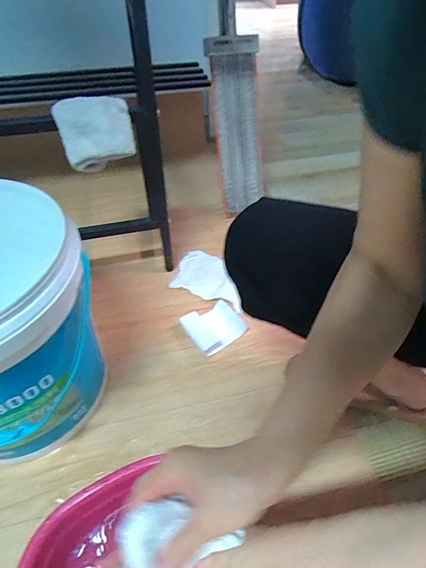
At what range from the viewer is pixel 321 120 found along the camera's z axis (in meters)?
1.478

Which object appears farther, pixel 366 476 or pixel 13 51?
pixel 13 51

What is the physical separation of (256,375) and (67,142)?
52.7 cm

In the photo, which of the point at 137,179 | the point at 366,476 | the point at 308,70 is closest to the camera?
the point at 366,476

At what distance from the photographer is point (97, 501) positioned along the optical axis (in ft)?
1.597

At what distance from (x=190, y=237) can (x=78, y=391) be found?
20.79 inches

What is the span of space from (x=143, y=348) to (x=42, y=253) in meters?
0.271

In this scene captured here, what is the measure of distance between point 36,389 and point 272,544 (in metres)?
0.348

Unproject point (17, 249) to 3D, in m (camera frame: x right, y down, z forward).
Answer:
(-0.334, -0.060, 0.623)

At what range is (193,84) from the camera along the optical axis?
1084 millimetres

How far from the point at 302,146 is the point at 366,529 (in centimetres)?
128.2

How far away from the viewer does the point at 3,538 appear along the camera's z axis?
0.528m

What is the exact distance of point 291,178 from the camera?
3.891 ft

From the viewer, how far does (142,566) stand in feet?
0.882

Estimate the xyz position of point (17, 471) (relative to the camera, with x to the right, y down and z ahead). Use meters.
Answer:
(-0.315, 0.301, 0.588)

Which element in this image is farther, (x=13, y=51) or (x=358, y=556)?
(x=13, y=51)

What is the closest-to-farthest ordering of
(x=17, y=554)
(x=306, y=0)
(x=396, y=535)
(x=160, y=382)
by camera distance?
1. (x=396, y=535)
2. (x=17, y=554)
3. (x=160, y=382)
4. (x=306, y=0)

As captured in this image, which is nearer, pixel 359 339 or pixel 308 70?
pixel 359 339

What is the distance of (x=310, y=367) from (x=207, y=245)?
69.0 centimetres

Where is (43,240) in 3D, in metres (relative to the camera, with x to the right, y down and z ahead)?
(-0.282, -0.073, 0.606)

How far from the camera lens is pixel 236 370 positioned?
2.361 ft

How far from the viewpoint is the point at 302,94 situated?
5.732ft

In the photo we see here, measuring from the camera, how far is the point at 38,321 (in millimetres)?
409
